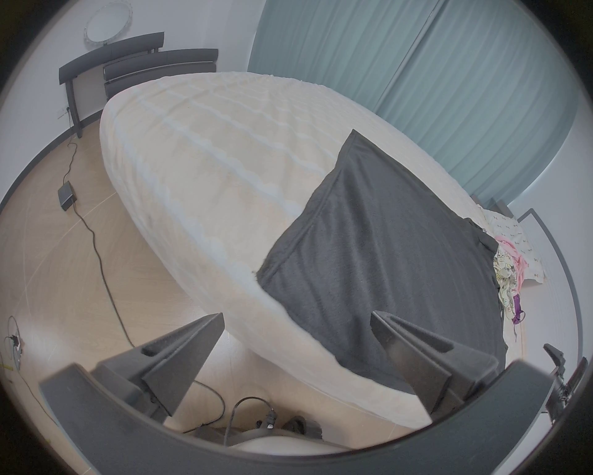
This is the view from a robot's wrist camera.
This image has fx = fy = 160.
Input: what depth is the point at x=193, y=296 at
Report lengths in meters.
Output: 0.207
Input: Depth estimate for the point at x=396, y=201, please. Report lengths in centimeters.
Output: 21.9
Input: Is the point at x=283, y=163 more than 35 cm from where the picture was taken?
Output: No
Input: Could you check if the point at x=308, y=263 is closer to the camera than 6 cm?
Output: No
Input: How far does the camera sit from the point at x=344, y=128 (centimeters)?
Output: 36.6
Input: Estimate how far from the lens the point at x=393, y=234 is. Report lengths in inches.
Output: 6.6
